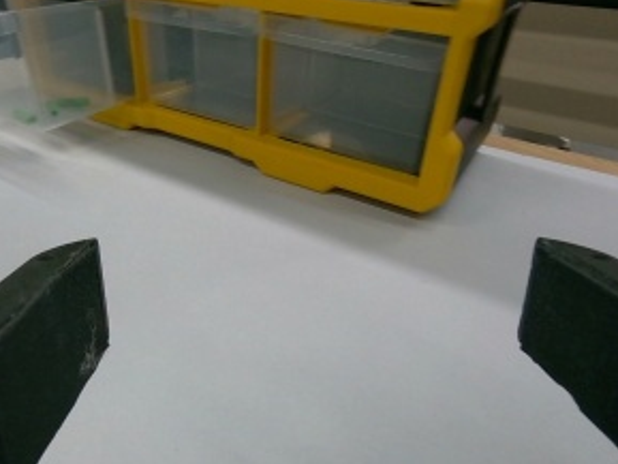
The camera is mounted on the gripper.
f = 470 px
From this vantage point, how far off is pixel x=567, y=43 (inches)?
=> Looks like 45.3 in.
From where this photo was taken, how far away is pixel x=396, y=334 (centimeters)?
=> Looks like 20.4 cm.
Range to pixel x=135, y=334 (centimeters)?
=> Around 19.1 cm.
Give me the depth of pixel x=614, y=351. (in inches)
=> Roughly 3.1 in from the viewpoint.
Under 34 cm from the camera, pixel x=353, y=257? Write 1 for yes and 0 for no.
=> 1
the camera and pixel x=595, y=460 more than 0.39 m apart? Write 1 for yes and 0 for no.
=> 0
